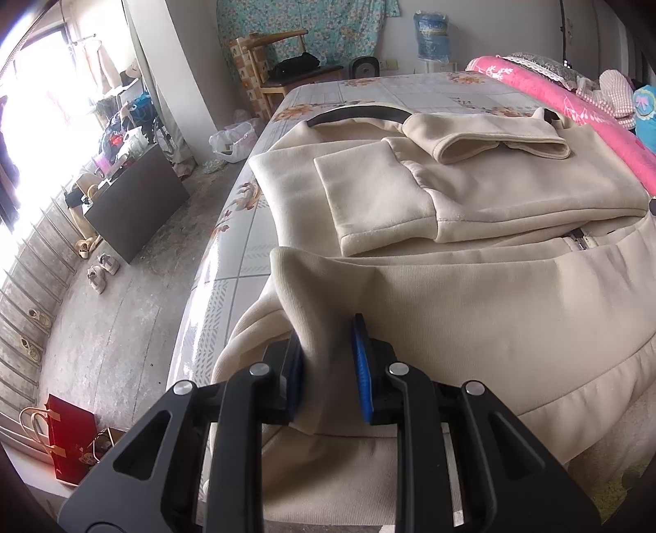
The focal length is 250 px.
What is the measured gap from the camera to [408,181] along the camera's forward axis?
0.541 feet

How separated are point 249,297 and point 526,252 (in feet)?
0.592

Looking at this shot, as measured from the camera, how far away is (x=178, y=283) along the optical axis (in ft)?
2.886

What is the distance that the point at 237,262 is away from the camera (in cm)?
18.5

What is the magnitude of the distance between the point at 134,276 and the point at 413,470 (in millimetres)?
1376

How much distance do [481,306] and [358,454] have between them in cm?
9.4

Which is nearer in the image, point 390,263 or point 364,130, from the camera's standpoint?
point 390,263

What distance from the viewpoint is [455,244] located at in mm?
142

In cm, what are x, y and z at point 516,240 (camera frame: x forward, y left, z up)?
(12.7, -11.7, 1.3)

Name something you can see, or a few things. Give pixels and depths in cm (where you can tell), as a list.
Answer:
- cream zip-up hoodie [471, 197]: 16.6 cm
- dark cabinet [135, 201]: 99.2 cm
- bare floor [135, 295]: 90.5 cm
- flower-print bed [410, 92]: 39.1 cm
- red bag [69, 443]
- wooden chair [287, 81]: 103.6 cm

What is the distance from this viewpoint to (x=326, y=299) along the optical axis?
11.3cm

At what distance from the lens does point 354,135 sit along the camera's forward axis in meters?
0.242

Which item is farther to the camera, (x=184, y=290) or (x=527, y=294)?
(x=184, y=290)

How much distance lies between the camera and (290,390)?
0.072 metres

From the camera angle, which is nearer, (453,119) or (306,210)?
(306,210)

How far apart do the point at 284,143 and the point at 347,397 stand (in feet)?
0.816

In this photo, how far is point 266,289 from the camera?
14.8cm

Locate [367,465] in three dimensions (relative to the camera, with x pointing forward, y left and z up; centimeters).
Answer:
(8.2, -1.6, -8.9)
